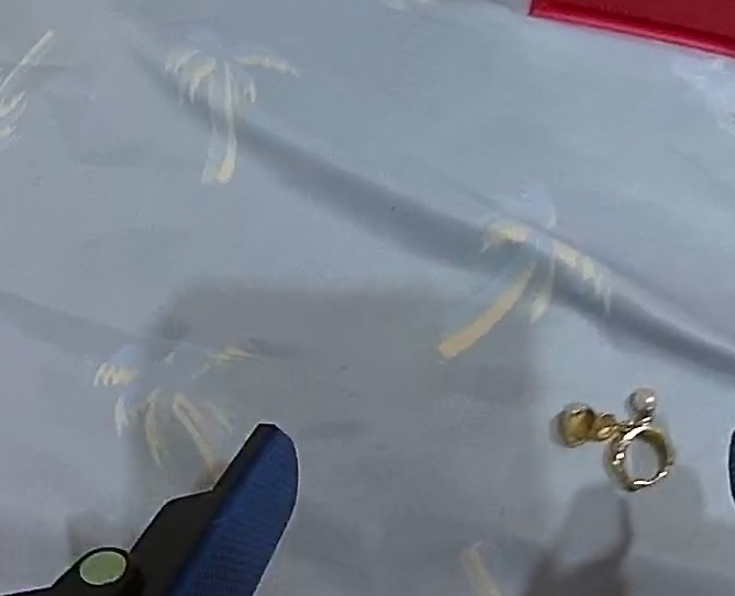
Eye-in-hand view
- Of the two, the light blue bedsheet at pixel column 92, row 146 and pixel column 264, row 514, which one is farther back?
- the light blue bedsheet at pixel column 92, row 146
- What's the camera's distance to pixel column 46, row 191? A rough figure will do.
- around 182 mm
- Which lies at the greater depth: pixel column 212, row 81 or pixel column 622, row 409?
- pixel column 212, row 81
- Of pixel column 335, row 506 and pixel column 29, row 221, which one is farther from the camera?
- pixel column 29, row 221
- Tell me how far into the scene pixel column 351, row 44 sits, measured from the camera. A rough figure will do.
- around 196 mm
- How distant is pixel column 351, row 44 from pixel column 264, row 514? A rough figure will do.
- around 144 mm
